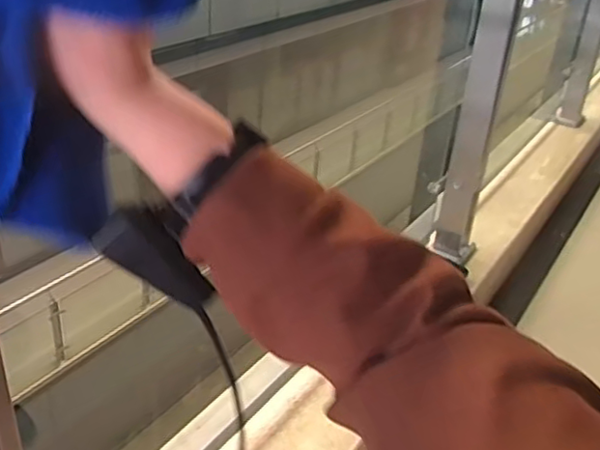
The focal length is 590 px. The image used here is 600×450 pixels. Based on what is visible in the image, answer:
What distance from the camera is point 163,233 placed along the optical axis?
0.31m

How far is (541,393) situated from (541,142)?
1816 millimetres

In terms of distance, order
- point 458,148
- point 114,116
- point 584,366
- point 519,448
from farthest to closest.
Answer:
point 584,366 > point 458,148 > point 114,116 > point 519,448

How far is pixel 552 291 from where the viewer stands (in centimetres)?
178.1

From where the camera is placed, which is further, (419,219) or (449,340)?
(419,219)

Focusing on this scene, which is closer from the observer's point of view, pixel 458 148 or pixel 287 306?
pixel 287 306

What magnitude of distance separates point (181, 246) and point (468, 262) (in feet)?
3.73

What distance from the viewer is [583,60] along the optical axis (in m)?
1.95

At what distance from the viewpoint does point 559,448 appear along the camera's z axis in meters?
0.26

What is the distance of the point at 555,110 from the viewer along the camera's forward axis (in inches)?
80.36

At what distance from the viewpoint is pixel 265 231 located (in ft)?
0.98

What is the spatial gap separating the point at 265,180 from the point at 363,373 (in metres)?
0.11

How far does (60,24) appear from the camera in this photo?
0.856 feet

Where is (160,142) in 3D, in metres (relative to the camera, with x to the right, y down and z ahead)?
(-0.071, -0.043, 0.296)

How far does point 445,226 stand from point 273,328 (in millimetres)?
1130

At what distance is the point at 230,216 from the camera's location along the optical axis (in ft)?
0.98

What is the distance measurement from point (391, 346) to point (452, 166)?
3.446 ft

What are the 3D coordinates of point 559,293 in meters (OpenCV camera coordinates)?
(0.723, 0.180, 1.757)

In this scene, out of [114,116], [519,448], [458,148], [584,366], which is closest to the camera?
[519,448]

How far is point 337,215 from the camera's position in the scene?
31.4cm

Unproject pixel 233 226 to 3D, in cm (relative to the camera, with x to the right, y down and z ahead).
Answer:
(-3.4, 0.0, 30.1)

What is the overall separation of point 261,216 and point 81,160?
0.10m

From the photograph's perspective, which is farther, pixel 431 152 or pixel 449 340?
pixel 431 152
